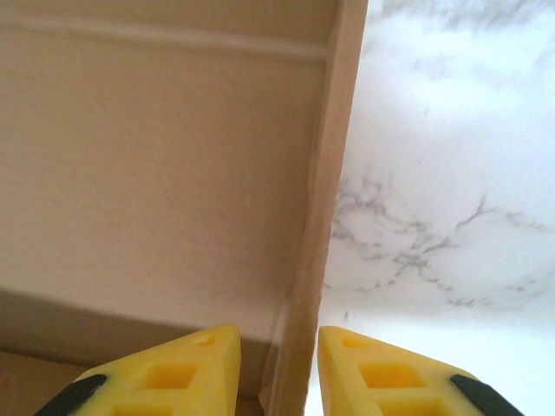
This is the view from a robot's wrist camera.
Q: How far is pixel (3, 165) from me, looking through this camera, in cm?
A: Approx. 16.5 cm.
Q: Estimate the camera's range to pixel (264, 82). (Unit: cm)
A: Approx. 16.0 cm.
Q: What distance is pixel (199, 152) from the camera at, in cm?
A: Approx. 15.8 cm.
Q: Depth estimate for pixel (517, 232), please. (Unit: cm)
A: Approx. 14.6 cm.
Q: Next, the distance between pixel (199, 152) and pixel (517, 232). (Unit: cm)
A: Approx. 14.5 cm.
